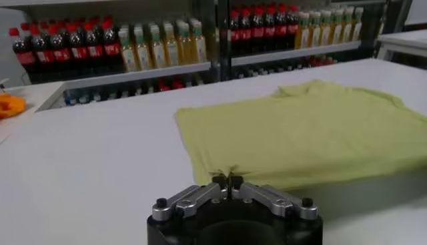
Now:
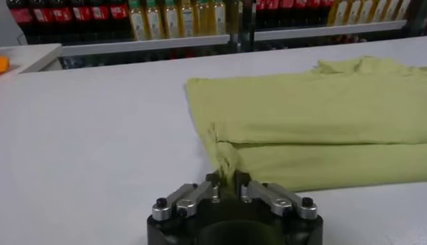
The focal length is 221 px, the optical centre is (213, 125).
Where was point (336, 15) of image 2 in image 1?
[301, 40]
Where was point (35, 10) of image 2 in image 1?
[37, 53]
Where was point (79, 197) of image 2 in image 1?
[104, 200]
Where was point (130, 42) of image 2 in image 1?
[123, 74]
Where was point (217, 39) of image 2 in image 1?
[200, 66]
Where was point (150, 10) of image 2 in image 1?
[139, 46]
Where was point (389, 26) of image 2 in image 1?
[347, 47]
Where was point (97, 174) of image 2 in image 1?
[115, 184]
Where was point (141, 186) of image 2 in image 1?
[147, 190]
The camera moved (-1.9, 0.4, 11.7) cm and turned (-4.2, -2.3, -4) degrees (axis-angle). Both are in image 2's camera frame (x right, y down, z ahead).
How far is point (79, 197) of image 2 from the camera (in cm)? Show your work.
In image 1: (104, 200)
Lens distortion: small
Corrected for the turn = (104, 200) rotated by (4.2, 2.3, 4) degrees = (113, 174)
Shift in x = 113 - 79 = 34 px
Pixels from centre = 113 - 213 = -100 px
Depth = (focal length * move right - pixels from centre * move ahead) / shift = (221 * (-1.9) - (-100) * 11.7) / 34 = (-419.9 - (-1170)) / 34 = 750.1 / 34 = 22.1 cm
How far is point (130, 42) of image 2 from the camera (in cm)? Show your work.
In image 1: (123, 74)
Lens distortion: small
Corrected for the turn = (123, 74) rotated by (4.2, 2.3, 4) degrees = (136, 52)
Shift in y = 52 - 42 = 10 px
Pixels from centre = 52 - 125 = -73 px
Depth = (focal length * move down - pixels from centre * move ahead) / shift = (221 * 0.4 - (-73) * 11.7) / 10 = (88.4 - (-854.1)) / 10 = 942.5 / 10 = 94.2 cm
